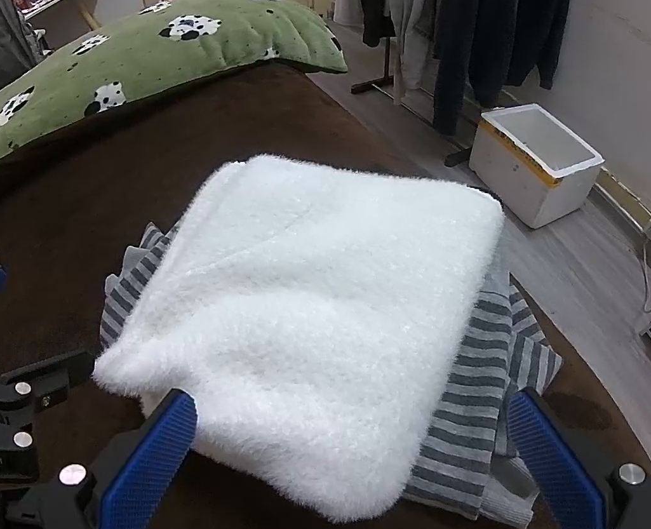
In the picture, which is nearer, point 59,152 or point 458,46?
point 59,152

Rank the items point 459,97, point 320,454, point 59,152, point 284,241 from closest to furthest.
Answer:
1. point 320,454
2. point 284,241
3. point 59,152
4. point 459,97

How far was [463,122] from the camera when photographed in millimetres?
1219

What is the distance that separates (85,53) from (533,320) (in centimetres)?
93.4

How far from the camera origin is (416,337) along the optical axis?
27.1 centimetres

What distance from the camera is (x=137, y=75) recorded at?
0.621m

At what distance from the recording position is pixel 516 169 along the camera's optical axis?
0.986 m

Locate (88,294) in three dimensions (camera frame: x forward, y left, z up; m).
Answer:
(0.446, 0.313, -0.037)

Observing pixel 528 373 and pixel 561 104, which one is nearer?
pixel 528 373

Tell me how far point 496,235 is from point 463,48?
2.419ft

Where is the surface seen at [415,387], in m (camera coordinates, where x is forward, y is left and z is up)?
(0.251, -0.060, -0.083)

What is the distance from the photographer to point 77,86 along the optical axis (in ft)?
1.915

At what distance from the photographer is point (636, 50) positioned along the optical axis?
2.336 ft

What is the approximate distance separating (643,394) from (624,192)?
2.139ft

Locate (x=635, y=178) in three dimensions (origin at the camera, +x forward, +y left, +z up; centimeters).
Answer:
(92.3, -96.9, 28.5)

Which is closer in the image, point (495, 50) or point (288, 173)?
point (288, 173)

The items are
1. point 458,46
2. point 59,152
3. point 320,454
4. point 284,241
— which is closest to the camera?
point 320,454

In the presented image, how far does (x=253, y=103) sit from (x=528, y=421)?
0.677m

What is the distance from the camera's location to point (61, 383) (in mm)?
135

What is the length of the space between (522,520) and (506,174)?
100.4 cm

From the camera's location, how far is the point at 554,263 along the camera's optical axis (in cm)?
95.1

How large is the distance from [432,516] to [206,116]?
2.235 feet

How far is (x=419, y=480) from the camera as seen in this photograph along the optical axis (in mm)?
268
